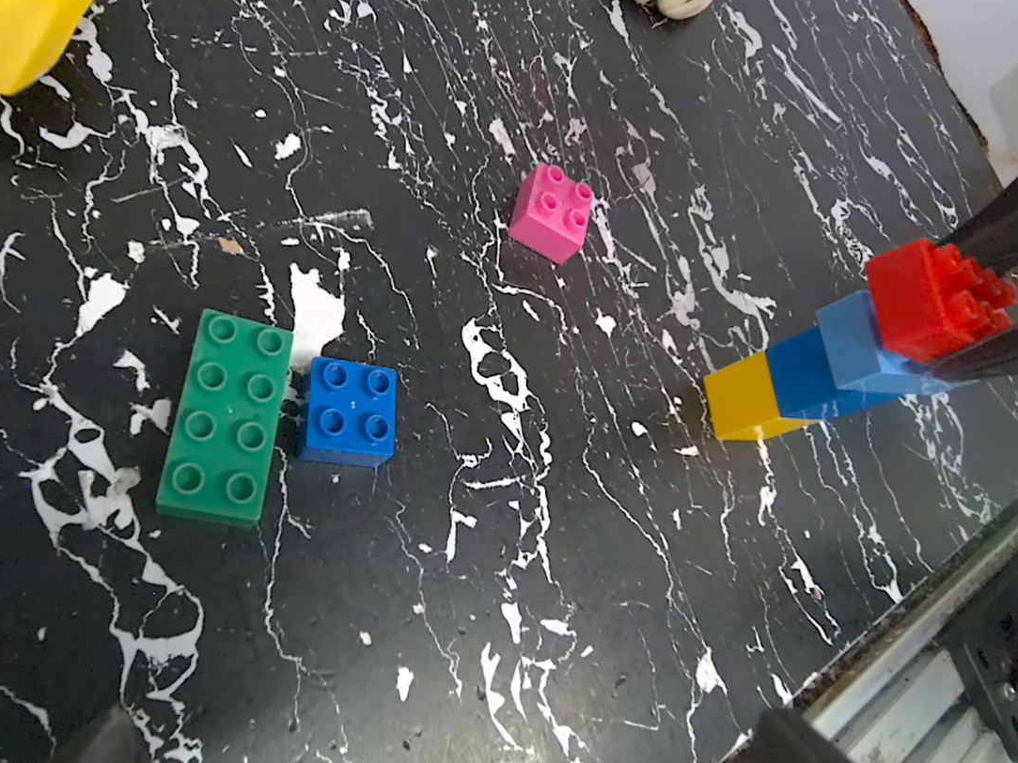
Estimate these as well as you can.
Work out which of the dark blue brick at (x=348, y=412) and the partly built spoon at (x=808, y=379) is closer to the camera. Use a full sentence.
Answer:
Depth-wise, of the dark blue brick at (x=348, y=412) and the partly built spoon at (x=808, y=379), the nearer is the dark blue brick.
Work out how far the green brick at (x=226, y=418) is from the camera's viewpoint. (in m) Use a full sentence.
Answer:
The distance from the camera to the green brick at (x=226, y=418) is 0.204 metres.
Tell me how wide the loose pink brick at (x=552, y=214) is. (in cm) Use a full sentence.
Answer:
The real-world width of the loose pink brick at (x=552, y=214) is close to 3.6 centimetres.
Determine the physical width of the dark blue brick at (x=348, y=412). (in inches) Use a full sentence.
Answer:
In reality, the dark blue brick at (x=348, y=412) is 1.2 inches wide.
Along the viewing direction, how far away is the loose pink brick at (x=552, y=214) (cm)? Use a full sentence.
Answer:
The range from the camera to the loose pink brick at (x=552, y=214) is 28.8 centimetres.
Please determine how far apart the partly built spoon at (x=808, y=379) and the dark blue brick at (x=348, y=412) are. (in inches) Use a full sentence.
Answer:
In the real scene, the partly built spoon at (x=808, y=379) and the dark blue brick at (x=348, y=412) are separated by 7.5 inches, point to point.
